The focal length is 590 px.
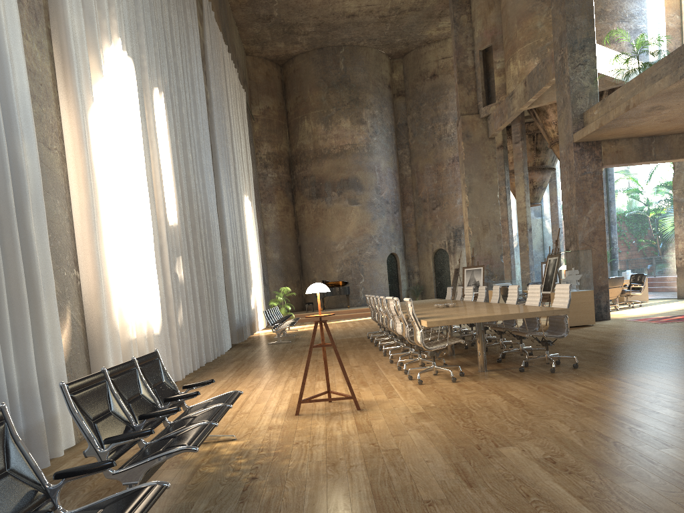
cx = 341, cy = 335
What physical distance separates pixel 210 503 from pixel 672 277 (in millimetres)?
35836

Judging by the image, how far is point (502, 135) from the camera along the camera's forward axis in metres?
20.2

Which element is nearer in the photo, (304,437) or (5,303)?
(5,303)

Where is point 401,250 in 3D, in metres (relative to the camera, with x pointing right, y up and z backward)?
(2.77, 3.97, -27.20)

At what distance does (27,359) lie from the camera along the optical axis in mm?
4281

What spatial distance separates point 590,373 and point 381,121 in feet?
71.7

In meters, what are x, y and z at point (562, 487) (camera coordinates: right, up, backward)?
(1.22, -0.84, -3.25)

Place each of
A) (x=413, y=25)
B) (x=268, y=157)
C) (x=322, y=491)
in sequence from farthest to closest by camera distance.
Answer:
(x=268, y=157) → (x=413, y=25) → (x=322, y=491)

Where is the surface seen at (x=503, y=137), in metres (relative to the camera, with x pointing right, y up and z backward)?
(5.60, 6.87, -20.31)

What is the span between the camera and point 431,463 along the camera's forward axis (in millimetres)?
3884

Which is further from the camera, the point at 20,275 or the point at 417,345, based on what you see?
the point at 417,345

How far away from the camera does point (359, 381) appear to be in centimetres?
758

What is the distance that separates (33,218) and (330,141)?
22280 mm

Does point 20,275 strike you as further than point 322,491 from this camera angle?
Yes

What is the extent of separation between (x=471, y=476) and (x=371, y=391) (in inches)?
128

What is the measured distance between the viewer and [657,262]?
33.7 metres

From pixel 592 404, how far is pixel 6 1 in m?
5.78

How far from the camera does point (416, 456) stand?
408 centimetres

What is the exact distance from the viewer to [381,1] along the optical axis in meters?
21.6

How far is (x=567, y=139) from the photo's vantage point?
12.8m

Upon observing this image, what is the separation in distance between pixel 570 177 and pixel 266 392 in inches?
357

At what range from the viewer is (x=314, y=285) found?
5808mm

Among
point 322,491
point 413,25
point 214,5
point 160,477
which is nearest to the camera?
point 322,491
